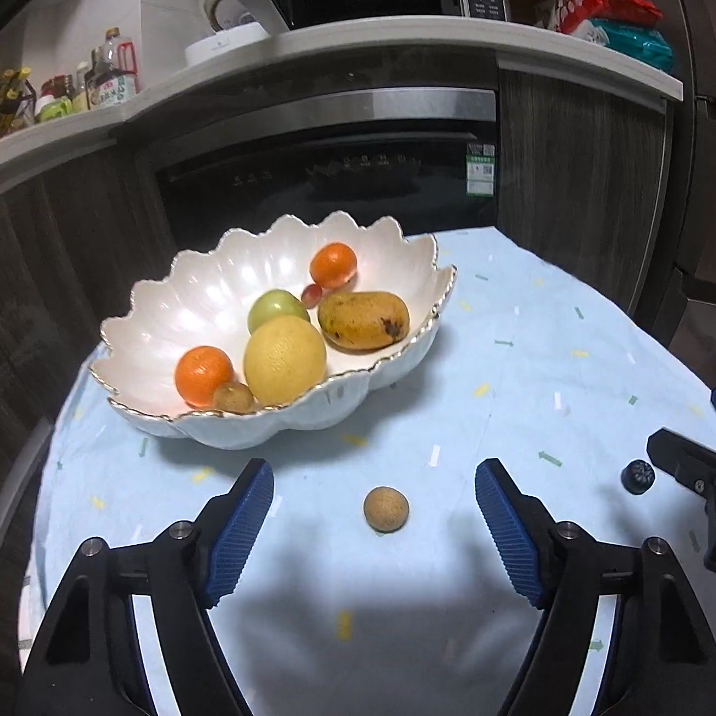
Euclidean the desk at x=543, y=353–the white scalloped ceramic bowl at x=169, y=309 ... 33.3 centimetres.
far object the small round brown fruit at x=386, y=508 vs the desk at x=543, y=353 ... The desk.
the small round brown fruit at x=386, y=508 est. width ... 2.3 centimetres.
depth reading for the white scalloped ceramic bowl at x=169, y=309 ... 27.5 centimetres.
direct distance the small round brown fruit at x=386, y=508–the dark blueberry at x=637, y=477 ... 14.6 centimetres.
